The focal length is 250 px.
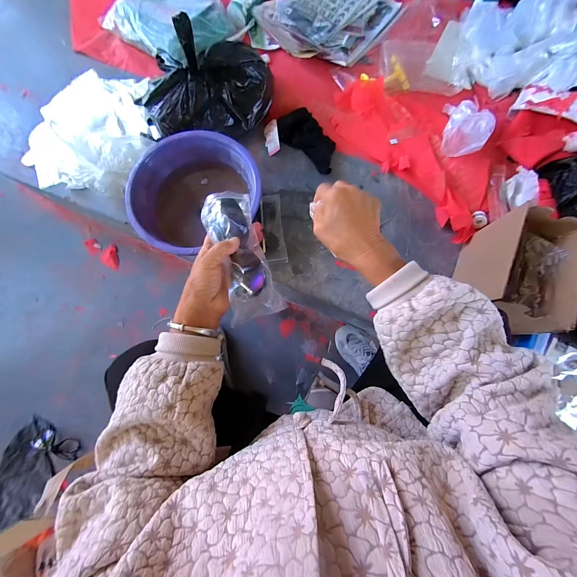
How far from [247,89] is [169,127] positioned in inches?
8.49

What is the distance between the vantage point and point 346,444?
0.714 ft

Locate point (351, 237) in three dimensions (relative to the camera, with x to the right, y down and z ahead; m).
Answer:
(0.072, -0.058, 0.287)

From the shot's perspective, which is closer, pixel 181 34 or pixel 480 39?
pixel 181 34

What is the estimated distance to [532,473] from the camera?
173 mm

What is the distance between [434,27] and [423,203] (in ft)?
1.911

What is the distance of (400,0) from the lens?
771 mm

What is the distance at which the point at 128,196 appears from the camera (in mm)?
562

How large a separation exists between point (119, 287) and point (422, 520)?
930mm

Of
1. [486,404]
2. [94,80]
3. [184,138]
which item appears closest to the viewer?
[486,404]

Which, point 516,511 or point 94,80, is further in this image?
point 94,80

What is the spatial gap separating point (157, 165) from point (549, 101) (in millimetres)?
906

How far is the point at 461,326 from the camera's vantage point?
252 millimetres

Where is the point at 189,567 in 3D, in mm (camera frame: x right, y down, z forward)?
(-66, 187, 169)

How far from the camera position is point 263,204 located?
64.4 cm

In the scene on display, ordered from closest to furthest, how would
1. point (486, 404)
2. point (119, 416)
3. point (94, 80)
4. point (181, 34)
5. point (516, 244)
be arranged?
point (486, 404) → point (119, 416) → point (516, 244) → point (181, 34) → point (94, 80)

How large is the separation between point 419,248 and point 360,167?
0.866 feet

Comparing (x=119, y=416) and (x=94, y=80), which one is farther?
(x=94, y=80)

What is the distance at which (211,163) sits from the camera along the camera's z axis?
2.035 ft

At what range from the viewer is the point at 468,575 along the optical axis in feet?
0.421

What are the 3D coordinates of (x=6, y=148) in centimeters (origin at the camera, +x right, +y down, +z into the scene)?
(-83.8, -41.7, 75.0)

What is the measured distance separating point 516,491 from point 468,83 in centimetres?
96.0

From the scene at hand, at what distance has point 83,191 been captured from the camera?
72.2 centimetres
